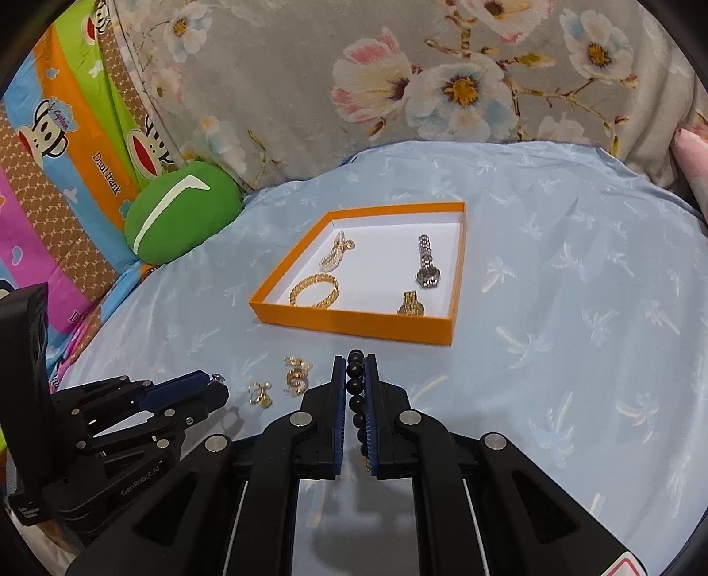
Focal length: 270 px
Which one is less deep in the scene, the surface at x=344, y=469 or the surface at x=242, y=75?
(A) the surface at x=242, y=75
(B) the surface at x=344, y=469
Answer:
(B)
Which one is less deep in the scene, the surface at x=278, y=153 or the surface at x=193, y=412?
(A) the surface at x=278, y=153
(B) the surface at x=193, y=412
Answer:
(B)
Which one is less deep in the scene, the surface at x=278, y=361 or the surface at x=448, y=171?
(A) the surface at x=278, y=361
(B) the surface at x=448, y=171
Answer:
(A)
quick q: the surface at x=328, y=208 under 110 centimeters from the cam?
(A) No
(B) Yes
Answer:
(B)
